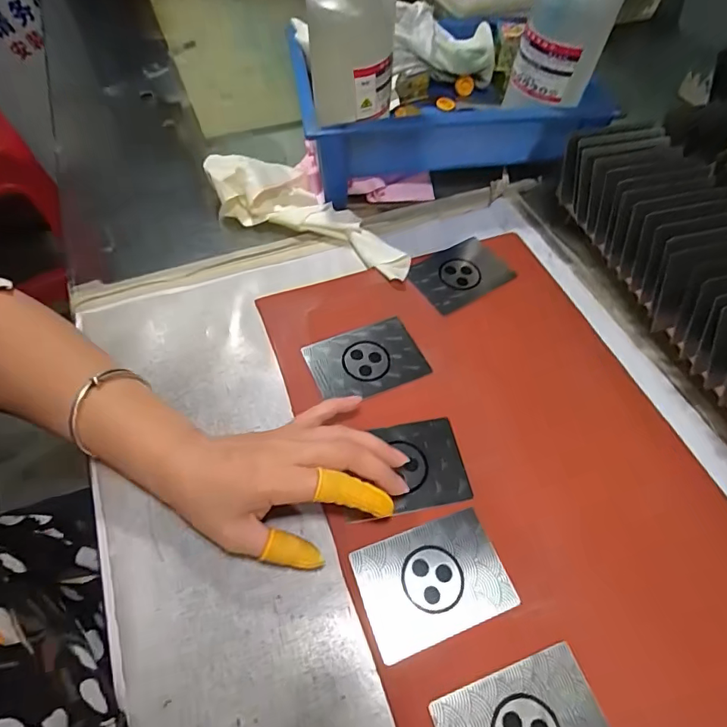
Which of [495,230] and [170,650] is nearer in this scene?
[170,650]

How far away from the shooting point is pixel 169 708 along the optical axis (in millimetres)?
256

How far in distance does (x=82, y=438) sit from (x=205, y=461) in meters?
0.09

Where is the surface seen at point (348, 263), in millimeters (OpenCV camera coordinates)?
(-14, -93, 441)

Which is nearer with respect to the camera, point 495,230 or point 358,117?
point 358,117

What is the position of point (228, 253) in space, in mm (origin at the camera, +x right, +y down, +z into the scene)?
(-127, -104, 449)

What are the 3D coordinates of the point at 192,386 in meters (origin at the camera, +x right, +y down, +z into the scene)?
(-0.132, 0.018, 0.367)

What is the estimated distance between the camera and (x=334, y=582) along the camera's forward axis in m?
0.29

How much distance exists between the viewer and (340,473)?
0.28 metres

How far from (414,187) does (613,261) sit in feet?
0.72

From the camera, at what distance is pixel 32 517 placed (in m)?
0.41

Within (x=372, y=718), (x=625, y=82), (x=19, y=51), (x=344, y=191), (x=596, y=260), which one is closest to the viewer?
(x=372, y=718)

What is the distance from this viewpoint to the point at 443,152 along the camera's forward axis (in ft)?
1.54

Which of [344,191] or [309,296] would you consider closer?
[309,296]

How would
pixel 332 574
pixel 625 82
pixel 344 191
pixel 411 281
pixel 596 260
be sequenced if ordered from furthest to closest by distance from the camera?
pixel 625 82, pixel 344 191, pixel 596 260, pixel 411 281, pixel 332 574

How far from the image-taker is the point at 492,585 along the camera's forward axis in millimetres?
286

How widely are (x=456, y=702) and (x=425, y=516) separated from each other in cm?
10.0

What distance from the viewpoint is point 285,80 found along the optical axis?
0.67m

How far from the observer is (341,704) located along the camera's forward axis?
0.853ft

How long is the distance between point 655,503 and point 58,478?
0.54 metres

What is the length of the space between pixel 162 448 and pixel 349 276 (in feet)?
0.73

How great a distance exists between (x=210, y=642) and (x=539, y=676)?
187mm

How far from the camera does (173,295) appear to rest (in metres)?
0.42
